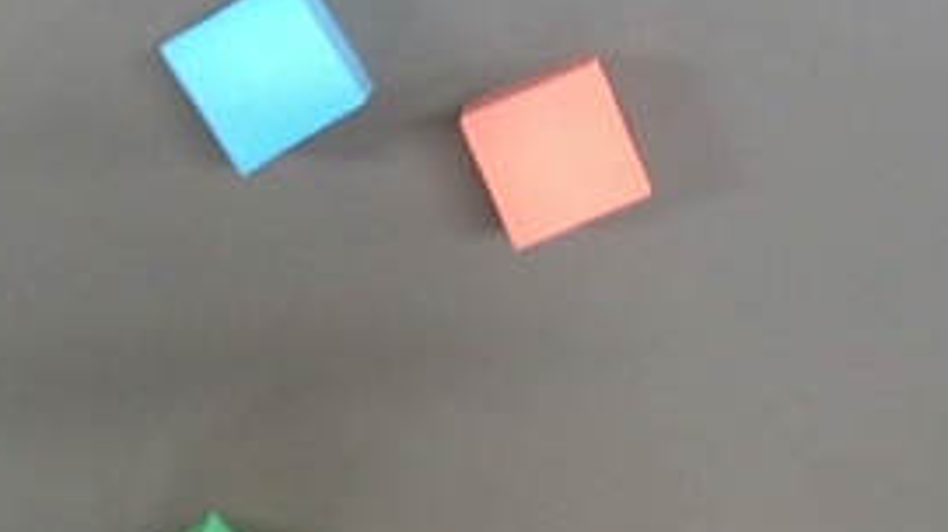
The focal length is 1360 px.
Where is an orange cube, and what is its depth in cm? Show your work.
Position in the image: (554, 152)
Endpoints: (483, 181), (625, 122)
Span in the image = sqrt((625 - 483)^2 + (181 - 122)^2) = 154 px
Physical span ≈ 6.4 cm
Distance = focal length * physical span / span in the image = 1360 * 6.4 / 154 = 56.5 cm
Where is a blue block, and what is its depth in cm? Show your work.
Position in the image: (267, 71)
Endpoints: (200, 112), (338, 29)
Span in the image = sqrt((338 - 200)^2 + (112 - 29)^2) = 161 px
Physical span ≈ 6.5 cm
Distance = focal length * physical span / span in the image = 1360 * 6.5 / 161 = 54.9 cm
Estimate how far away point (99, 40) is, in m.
0.59
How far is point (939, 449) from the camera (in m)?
0.67
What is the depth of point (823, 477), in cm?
67.2
